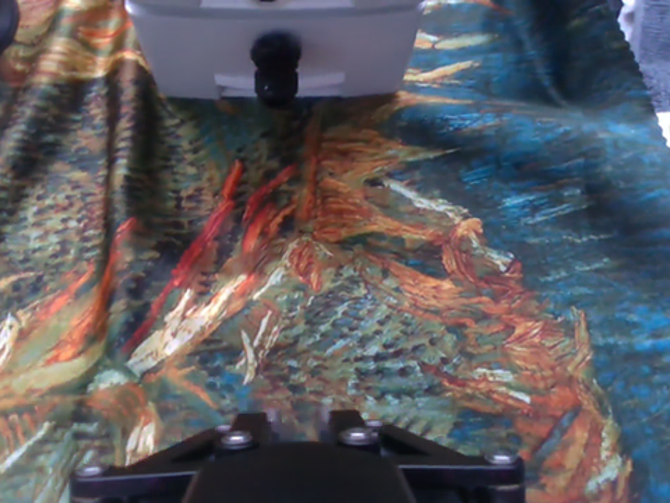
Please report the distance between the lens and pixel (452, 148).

Somewhere near 32.3 cm.

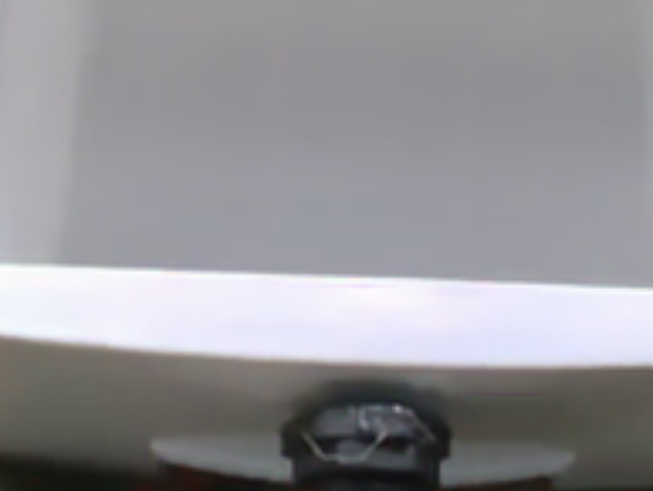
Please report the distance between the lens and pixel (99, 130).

Somewhere near 35.2 cm.

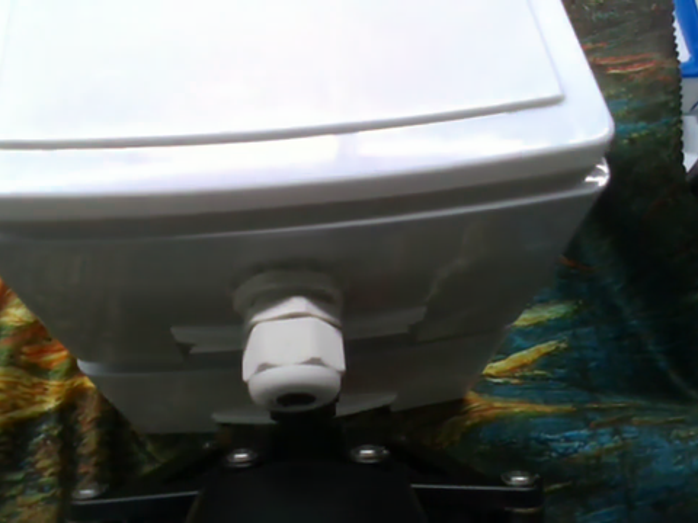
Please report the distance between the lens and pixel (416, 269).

Somewhere near 19.9 cm.

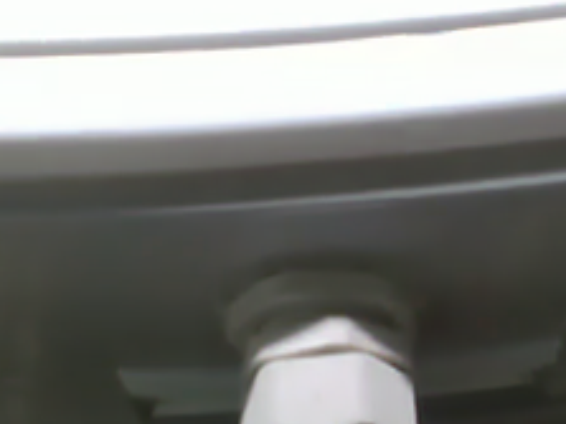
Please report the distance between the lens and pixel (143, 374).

Somewhere near 22.0 cm.

